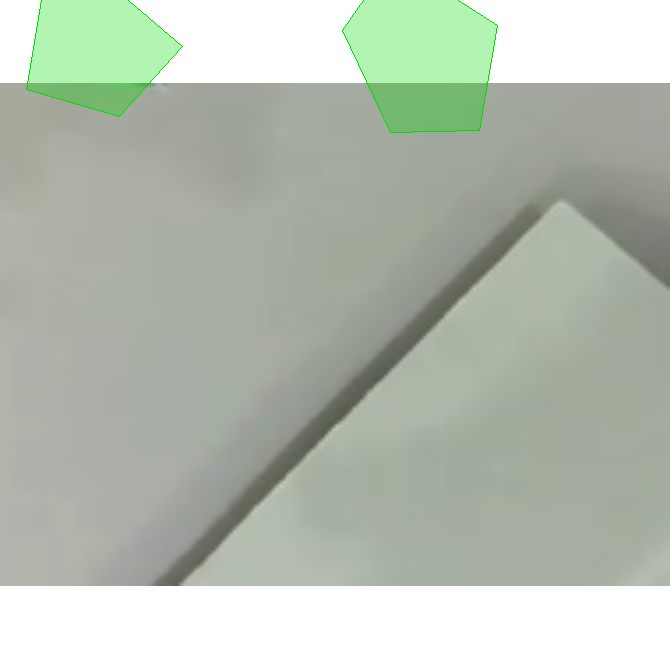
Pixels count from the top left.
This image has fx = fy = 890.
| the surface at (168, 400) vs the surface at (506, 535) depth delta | 7 cm |
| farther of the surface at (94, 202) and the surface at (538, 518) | the surface at (94, 202) |
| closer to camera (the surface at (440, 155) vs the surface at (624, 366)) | the surface at (624, 366) |
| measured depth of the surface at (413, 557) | 31 cm |
